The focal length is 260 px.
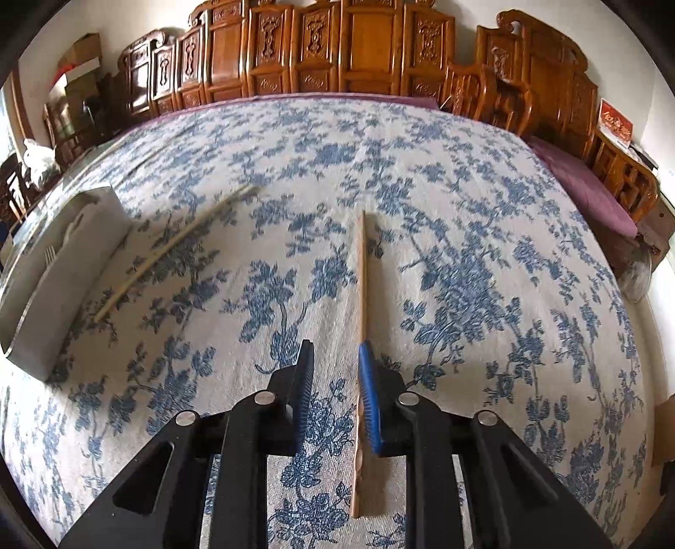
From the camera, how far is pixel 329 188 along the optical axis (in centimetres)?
23.2

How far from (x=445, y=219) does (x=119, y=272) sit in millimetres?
299

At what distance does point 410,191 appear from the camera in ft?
0.757

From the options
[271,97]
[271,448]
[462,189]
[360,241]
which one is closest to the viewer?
[271,448]

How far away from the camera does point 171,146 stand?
349 mm

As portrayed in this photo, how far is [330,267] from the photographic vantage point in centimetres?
17.5

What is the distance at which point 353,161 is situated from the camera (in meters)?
0.265

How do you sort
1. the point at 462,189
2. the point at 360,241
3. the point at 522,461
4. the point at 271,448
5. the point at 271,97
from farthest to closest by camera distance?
the point at 271,97, the point at 462,189, the point at 360,241, the point at 271,448, the point at 522,461

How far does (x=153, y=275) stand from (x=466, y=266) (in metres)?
0.246

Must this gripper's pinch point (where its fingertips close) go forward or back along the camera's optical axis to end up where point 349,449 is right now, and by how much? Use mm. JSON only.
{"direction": "back", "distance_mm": 21}

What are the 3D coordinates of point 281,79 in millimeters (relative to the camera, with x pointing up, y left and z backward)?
(940, 252, -897)

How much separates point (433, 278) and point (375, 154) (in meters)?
0.185

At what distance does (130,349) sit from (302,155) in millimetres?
264

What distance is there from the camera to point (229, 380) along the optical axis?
129 millimetres

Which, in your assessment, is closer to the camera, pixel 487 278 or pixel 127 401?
pixel 127 401

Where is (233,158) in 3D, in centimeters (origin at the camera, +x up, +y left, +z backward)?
(16.1, 13.1, -28.5)

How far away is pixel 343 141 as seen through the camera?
0.299 meters

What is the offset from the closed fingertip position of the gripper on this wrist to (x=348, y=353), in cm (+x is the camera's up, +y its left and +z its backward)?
(-0.1, -0.6, -1.1)

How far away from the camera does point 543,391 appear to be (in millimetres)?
116

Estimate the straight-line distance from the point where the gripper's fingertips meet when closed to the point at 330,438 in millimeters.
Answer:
43

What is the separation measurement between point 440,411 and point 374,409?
2.1 centimetres

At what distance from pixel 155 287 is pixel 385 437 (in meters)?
0.190

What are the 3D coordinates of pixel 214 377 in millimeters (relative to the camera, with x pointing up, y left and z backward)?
(-52, 69, -130)

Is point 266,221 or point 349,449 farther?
point 266,221

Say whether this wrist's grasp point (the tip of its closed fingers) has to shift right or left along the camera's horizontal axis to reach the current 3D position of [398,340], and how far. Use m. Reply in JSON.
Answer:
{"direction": "right", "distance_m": 0.034}

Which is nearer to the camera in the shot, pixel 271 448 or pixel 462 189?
pixel 271 448

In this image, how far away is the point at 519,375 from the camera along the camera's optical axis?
0.410 feet
